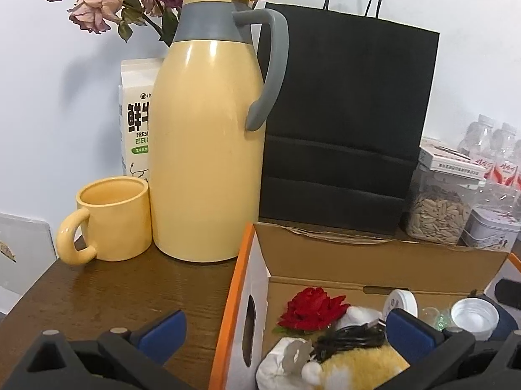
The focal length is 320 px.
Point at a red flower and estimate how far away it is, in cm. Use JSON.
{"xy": [310, 310], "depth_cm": 25.7}
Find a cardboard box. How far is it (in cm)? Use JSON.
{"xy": [280, 261], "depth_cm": 33.1}
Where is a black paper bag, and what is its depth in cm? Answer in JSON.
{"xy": [346, 121], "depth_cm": 41.8}
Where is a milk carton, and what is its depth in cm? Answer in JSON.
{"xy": [138, 74], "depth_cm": 34.6}
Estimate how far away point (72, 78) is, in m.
0.486
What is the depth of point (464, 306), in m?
0.218
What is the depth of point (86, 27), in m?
0.258
